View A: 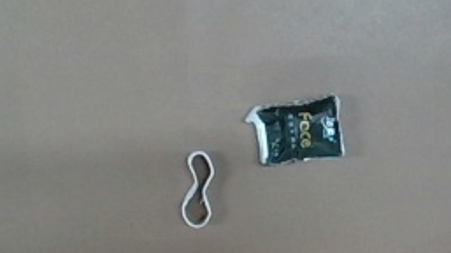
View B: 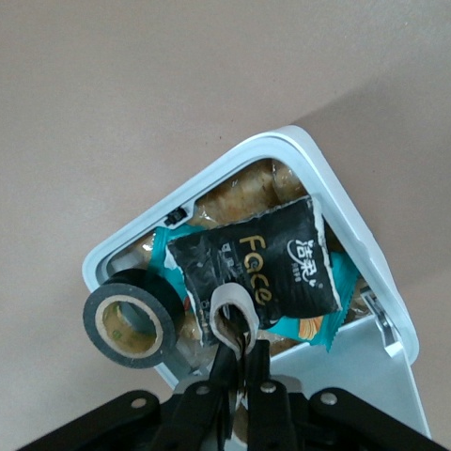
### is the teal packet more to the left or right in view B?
Right.

